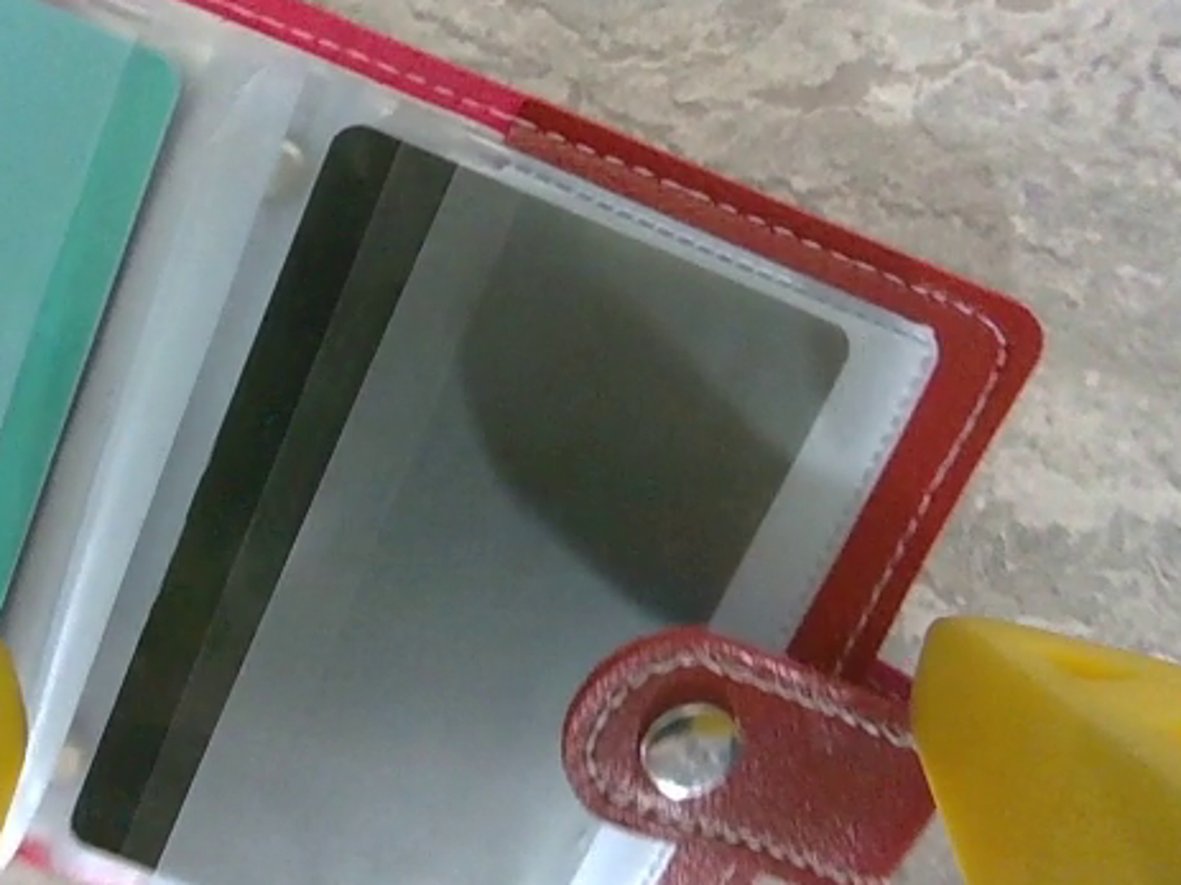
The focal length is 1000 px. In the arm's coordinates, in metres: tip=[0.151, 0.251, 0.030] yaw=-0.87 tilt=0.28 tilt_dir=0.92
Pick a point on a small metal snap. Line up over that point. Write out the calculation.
Small metal snap: pixel (689, 746)
Spot straight below the gripper: (473, 625)
Offset right in the image ≈ 0.021 m
Offset up in the image ≈ -0.007 m
Image right, in the arm's axes = (cos(yaw), sin(yaw)) = (cos(-0.87), sin(-0.87)) = (0.645, -0.764)
Image up, in the arm's axes = (-sin(yaw), cos(yaw)) = (0.764, 0.645)
Move = offset right × image right + offset up × image up = 0.021 × (0.645, -0.764) + (-0.007) × (0.764, 0.645) = (0.008, -0.021) m
Goal = tip + move = (0.151, 0.251) + (0.008, -0.021) = (0.159, 0.230) m
Length of the move = √(0.008² + (-0.021)²) = 0.022 m
Lined up before the move (within 0.02 m)? 0.022 ≥ 0.02, so no
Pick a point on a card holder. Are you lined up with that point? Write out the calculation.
Card holder: pixel (468, 394)
Spot straight below the gripper: (473, 625)
Offset right in the image ≈ 0.001 m
Offset up in the image ≈ 0.026 m
Image right, in the arm's axes = (cos(yaw), sin(yaw)) = (cos(-0.87), sin(-0.87)) = (0.645, -0.764)
Image up, in the arm's axes = (-sin(yaw), cos(yaw)) = (0.764, 0.645)
Move = offset right × image right + offset up × image up = 0.001 × (0.645, -0.764) + 0.026 × (0.764, 0.645) = (0.021, 0.016) m
Goal = tip + move = (0.151, 0.251) + (0.021, 0.016) = (0.172, 0.267) m
Length of the move = √(0.021² + 0.016²) = 0.026 m
Lined up (within 0.02 m)? 0.026 ≥ 0.02, so no
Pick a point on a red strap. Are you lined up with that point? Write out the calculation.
Red strap: pixel (820, 807)
Spot straight below the gripper: (473, 625)
Offset right in the image ≈ 0.035 m
Offset up in the image ≈ -0.016 m
Image right, in the arm's axes = (cos(yaw), sin(yaw)) = (cos(-0.87), sin(-0.87)) = (0.645, -0.764)
Image up, in the arm's axes = (-sin(yaw), cos(yaw)) = (0.764, 0.645)
Move = offset right × image right + offset up × image up = 0.035 × (0.645, -0.764) + (-0.016) × (0.764, 0.645) = (0.010, -0.037) m
Goal = tip + move = (0.151, 0.251) + (0.010, -0.037) = (0.161, 0.214) m
Length of the move = √(0.010² + (-0.037)²) = 0.038 m
Lined up (within 0.02 m)? 0.038 ≥ 0.02, so no
